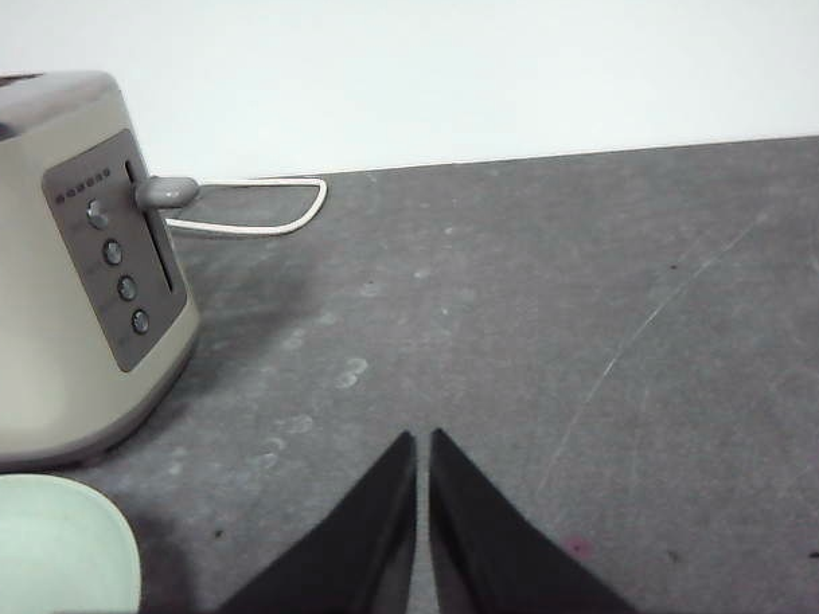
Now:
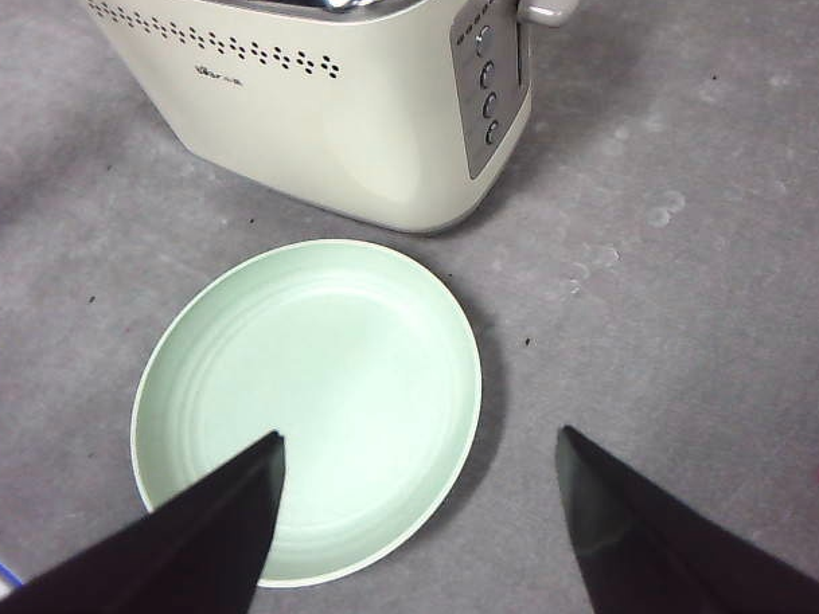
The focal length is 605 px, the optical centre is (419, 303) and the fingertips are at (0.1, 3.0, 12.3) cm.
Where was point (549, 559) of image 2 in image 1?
out of view
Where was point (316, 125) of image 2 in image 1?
out of view
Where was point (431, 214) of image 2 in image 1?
[80, 423]
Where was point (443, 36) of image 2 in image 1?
[32, 184]
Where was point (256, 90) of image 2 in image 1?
out of view
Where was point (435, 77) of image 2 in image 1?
[36, 233]
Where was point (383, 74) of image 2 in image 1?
out of view
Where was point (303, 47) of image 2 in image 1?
out of view
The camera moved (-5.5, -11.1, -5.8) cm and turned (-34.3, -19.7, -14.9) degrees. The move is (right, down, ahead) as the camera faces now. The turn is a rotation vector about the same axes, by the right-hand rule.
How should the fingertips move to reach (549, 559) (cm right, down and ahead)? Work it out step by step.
Same point in image 1: out of view, so can't triangulate
Estimated depth ≈ 30.1 cm
Right of the camera = (x − centre x) × depth / focal length = (549 − 419) × 30.1 / 605 = 6.5 cm
Down from the camera = (y − centre y) × depth / focal length = (559 − 303) × 30.1 / 605 = 12.7 cm
Offset = (right, down, depth) − fingertips = (6.5, 12.7, 30.1) − (0.1, 3.0, 12.3) = (6.4, 9.7, 17.8) cm
Is that point where the fingertips would close? no
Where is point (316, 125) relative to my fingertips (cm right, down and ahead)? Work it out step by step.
Same point in image 1: out of view, so can't triangulate
Estimated depth ≈ 32.5 cm
Right of the camera = (x − centre x) × depth / focal length = (316 − 419) × 32.5 / 605 = -5.5 cm
Down from the camera = (y − centre y) × depth / focal length = (125 − 303) × 32.5 / 605 = -9.6 cm
Offset = (right, down, depth) − fingertips = (-5.5, -9.6, 32.5) − (0.1, 3.0, 12.3) = (-5.6, -12.6, 20.2) cm
Is that point where the fingertips would close? no
